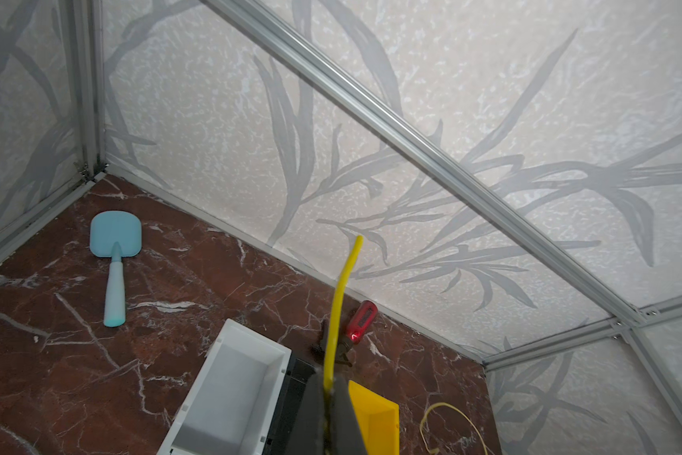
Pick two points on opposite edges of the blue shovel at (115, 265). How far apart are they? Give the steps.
Actual size ≈ 20.0 cm
Opposite edges: (115, 210), (115, 326)
Size in the image = 326 − 210 = 116 px
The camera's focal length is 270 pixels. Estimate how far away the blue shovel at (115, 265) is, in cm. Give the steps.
Depth = focal length × actual size / size in the image = 270 × 20.0 / 116 = 46.6 cm
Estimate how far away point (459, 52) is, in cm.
36.4
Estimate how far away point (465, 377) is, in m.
0.786
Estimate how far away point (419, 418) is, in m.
0.628
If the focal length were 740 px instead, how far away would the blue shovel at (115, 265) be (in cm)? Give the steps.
Depth = focal length × actual size / size in the image = 740 × 20.0 / 116 = 127.6 cm
